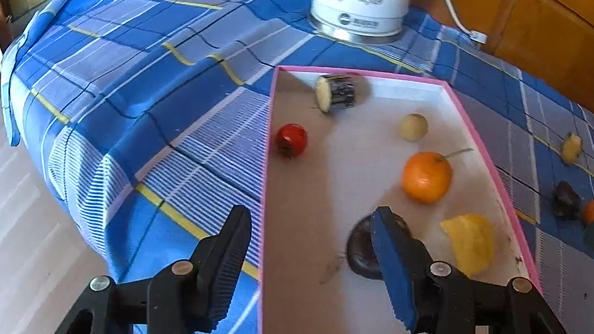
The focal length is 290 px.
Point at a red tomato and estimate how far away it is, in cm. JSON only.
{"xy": [292, 139], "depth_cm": 22.3}
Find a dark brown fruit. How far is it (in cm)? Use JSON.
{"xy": [359, 248], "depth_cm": 16.4}
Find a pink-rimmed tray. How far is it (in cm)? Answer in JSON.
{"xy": [359, 160], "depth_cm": 24.1}
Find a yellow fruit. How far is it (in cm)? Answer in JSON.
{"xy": [469, 243], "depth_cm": 16.4}
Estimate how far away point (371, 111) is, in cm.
28.8
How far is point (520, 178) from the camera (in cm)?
25.2
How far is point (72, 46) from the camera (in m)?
0.357
